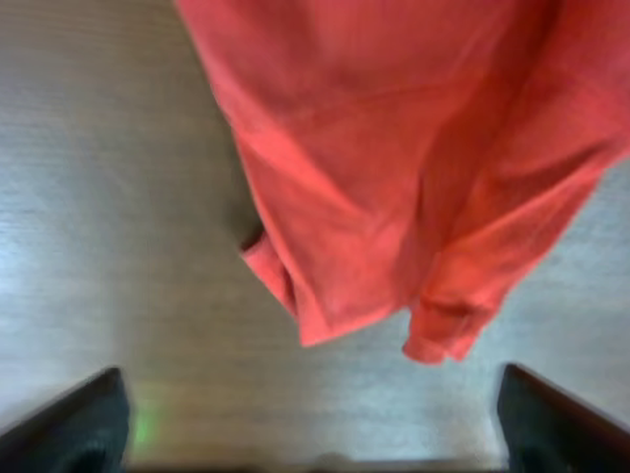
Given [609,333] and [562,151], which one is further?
[609,333]

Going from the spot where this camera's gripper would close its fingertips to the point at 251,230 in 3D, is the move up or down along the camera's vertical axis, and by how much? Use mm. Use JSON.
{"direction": "up", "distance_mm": 36}

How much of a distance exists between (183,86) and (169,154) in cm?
2.4

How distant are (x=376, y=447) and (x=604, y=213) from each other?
0.577ft

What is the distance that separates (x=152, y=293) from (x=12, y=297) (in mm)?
56

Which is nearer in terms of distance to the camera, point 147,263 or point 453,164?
point 453,164

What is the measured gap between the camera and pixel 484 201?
0.140 meters

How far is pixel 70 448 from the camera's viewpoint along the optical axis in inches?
2.86

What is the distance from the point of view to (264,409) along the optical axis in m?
0.224

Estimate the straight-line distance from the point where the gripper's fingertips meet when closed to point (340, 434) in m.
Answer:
0.166

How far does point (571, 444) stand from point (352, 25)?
0.384 ft

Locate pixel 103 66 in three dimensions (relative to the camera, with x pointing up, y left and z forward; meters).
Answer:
(0.052, 0.064, 0.129)

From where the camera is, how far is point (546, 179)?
0.133 m

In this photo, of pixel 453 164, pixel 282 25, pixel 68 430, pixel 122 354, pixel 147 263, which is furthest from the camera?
pixel 122 354

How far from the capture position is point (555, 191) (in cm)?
13.4

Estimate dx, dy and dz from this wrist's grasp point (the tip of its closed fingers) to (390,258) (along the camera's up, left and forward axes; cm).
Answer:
(2.6, -2.9, 6.5)

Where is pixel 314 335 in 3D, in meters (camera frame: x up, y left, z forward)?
(-0.040, 0.000, 0.171)

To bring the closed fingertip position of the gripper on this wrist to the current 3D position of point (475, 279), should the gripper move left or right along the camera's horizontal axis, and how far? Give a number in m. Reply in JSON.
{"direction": "right", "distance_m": 0.055}

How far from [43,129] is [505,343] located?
216 mm

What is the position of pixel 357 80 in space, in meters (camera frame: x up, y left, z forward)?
(0.049, -0.014, 0.135)

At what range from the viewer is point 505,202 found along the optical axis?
136 millimetres

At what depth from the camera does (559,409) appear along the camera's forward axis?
2.83 inches

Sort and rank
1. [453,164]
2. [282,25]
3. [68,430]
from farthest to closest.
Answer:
[453,164]
[282,25]
[68,430]

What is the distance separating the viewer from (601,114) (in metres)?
0.131

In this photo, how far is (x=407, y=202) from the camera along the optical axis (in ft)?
0.502

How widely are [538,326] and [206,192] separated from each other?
0.168 metres
